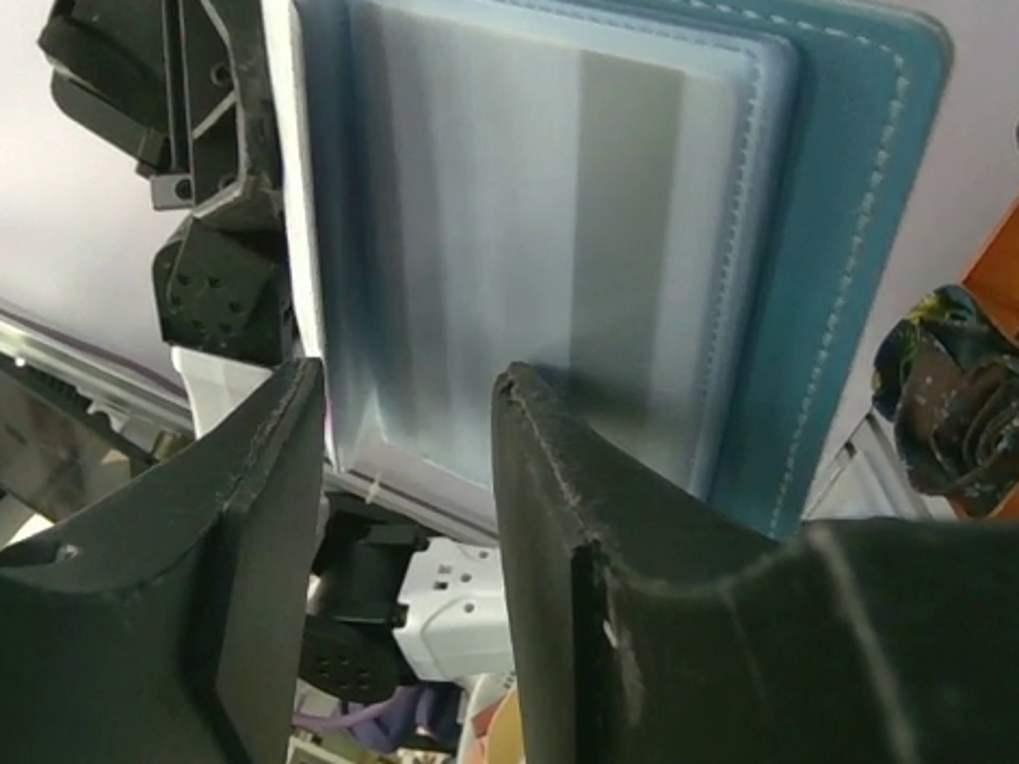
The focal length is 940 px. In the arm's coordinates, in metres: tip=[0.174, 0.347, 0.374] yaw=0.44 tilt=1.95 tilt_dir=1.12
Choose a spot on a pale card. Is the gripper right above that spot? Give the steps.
Pale card: at (650, 236)
Where the gripper would land: (402, 382)
Error right in the image ~ 0.032 m
Error up in the image ~ -0.031 m, ignoring height (the point only appears above the landing spot because of the viewpoint)
Image right, in the arm's axes = (cos(yaw), sin(yaw)) = (cos(0.44), sin(0.44)) = (0.905, 0.426)
Image up, in the arm's axes = (-sin(yaw), cos(yaw)) = (-0.426, 0.905)
Move = error right * image right + error up * image up = 0.032 * (0.905, 0.426) + (-0.031) * (-0.426, 0.905) = (0.042, -0.014) m
New position = tip + move = (0.174, 0.347) + (0.042, -0.014) = (0.216, 0.333) m
Length of the move = sqrt(0.042**2 + (-0.014)**2) = 0.044 m
Lined up (within 0.02 m)? 0.044 >= 0.02, so no
